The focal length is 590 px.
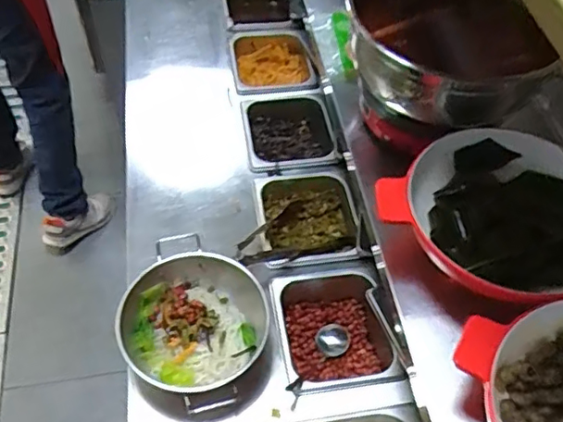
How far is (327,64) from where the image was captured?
0.825 metres

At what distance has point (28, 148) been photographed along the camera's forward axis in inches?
75.43

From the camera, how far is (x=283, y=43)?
1.178 metres

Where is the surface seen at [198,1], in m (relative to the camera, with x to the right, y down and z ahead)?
(-0.180, -0.455, 1.276)

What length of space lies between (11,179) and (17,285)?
370mm

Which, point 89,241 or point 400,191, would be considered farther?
point 89,241

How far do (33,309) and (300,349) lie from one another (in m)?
1.027

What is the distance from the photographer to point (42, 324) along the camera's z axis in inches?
61.37

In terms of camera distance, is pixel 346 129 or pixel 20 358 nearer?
pixel 346 129

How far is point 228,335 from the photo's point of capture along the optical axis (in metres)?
0.749

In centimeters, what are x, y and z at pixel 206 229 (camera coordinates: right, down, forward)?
(-11.4, 2.9, 89.6)

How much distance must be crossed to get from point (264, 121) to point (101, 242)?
0.844m

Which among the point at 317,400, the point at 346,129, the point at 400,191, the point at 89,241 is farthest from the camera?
the point at 89,241

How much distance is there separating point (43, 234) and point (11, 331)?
27.6 cm

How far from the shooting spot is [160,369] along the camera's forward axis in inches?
28.88

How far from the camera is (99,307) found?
1553 mm

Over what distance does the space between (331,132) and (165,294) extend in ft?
1.413

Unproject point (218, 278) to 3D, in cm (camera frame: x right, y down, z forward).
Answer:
(-8.5, 9.2, 80.3)

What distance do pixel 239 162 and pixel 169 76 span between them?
0.364 m

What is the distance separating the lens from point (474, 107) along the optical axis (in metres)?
0.649

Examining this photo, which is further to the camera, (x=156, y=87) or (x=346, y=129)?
(x=156, y=87)

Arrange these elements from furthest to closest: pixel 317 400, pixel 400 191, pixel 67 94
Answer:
pixel 67 94 > pixel 317 400 > pixel 400 191

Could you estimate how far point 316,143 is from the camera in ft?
3.582
